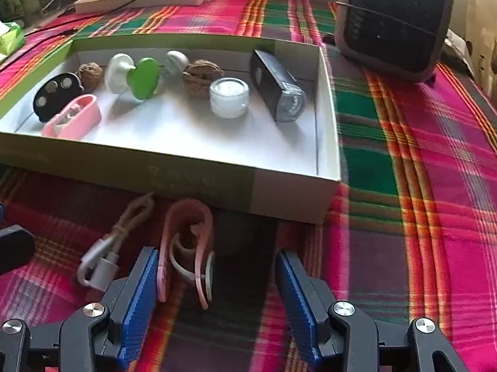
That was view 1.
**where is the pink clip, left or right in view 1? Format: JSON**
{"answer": "left"}

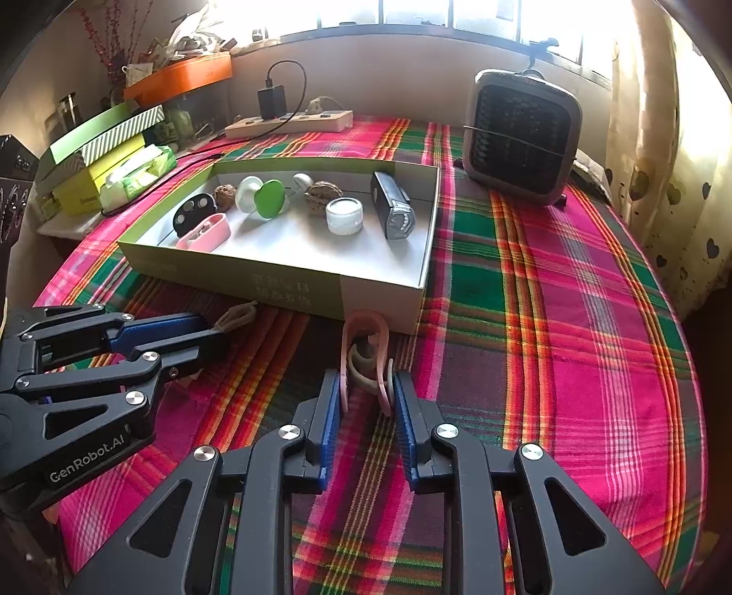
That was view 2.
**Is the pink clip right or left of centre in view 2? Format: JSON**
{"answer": "left"}

